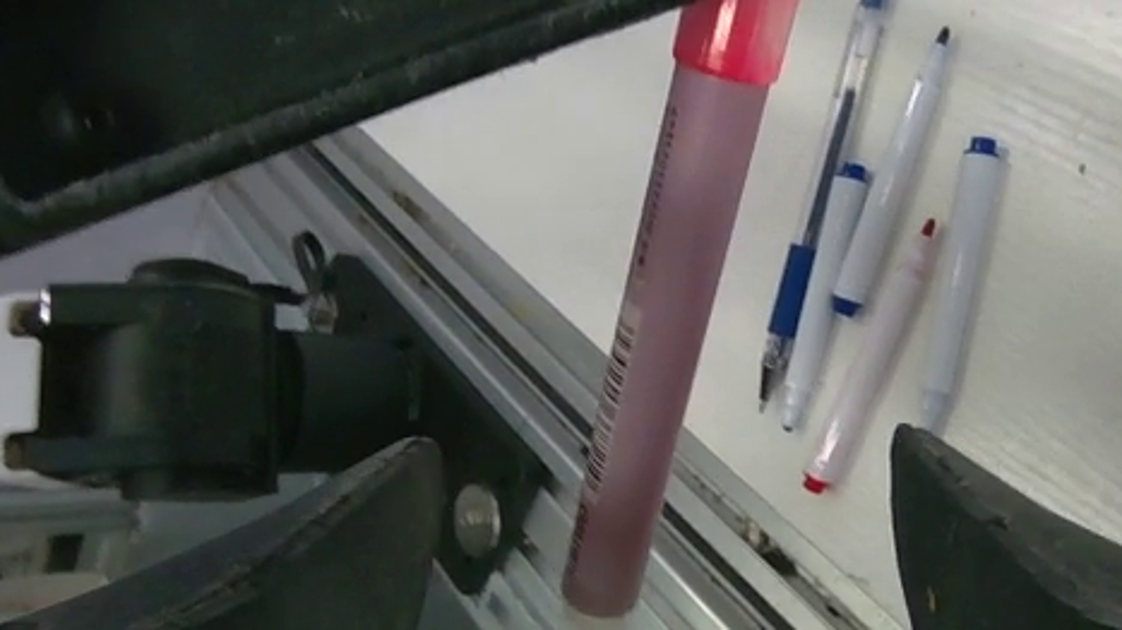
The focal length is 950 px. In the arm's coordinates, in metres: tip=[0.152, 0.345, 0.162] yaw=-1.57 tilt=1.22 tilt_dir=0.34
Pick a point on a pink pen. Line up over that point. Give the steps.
Pink pen: pixel (731, 37)
Spot straight below the gripper: (1029, 484)
Error right in the image ≈ 0.047 m, after correcting for the viewing angle (in raw pixels, the point is left of the landing spot)
Error up in the image ≈ 0.039 m
Image right, in the arm's axes = (cos(yaw), sin(yaw)) = (cos(-1.57), sin(-1.57)) = (0.001, -1.000)
Image up, in the arm's axes = (-sin(yaw), cos(yaw)) = (1.000, 0.001)
Move = error right × image right + error up × image up = 0.047 × (0.001, -1.000) + 0.039 × (1.000, 0.001) = (0.039, -0.047) m
Target = tip + move = (0.152, 0.345) + (0.039, -0.047) = (0.191, 0.298) m
Length of the move = √(0.039² + (-0.047)²) = 0.061 m
Lined up before the move (within 0.02 m)? 0.061 ≥ 0.02, so no
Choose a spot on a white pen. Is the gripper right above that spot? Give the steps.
White pen: pixel (897, 176)
Spot straight below the gripper: (1029, 484)
Error right in the image ≈ -0.027 m
Error up in the image ≈ 0.090 m
Image right, in the arm's axes = (cos(yaw), sin(yaw)) = (cos(-1.57), sin(-1.57)) = (0.001, -1.000)
Image up, in the arm's axes = (-sin(yaw), cos(yaw)) = (1.000, 0.001)
Move = error right × image right + error up × image up = -0.027 × (0.001, -1.000) + 0.090 × (1.000, 0.001) = (0.090, 0.027) m
Target = tip + move = (0.152, 0.345) + (0.090, 0.027) = (0.242, 0.372) m
Length of the move = √(0.090² + 0.027²) = 0.094 m
Lined up (within 0.02 m)? 0.094 ≥ 0.02, so no
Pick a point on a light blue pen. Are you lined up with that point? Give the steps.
Light blue pen: pixel (870, 15)
Spot straight below the gripper: (1029, 484)
Error right in the image ≈ -0.031 m
Error up in the image ≈ 0.143 m
Image right, in the arm's axes = (cos(yaw), sin(yaw)) = (cos(-1.57), sin(-1.57)) = (0.001, -1.000)
Image up, in the arm's axes = (-sin(yaw), cos(yaw)) = (1.000, 0.001)
Move = error right × image right + error up × image up = -0.031 × (0.001, -1.000) + 0.143 × (1.000, 0.001) = (0.143, 0.031) m
Target = tip + move = (0.152, 0.345) + (0.143, 0.031) = (0.295, 0.376) m
Length of the move = √(0.143² + 0.031²) = 0.146 m
Lined up (within 0.02 m)? 0.146 ≥ 0.02, so no
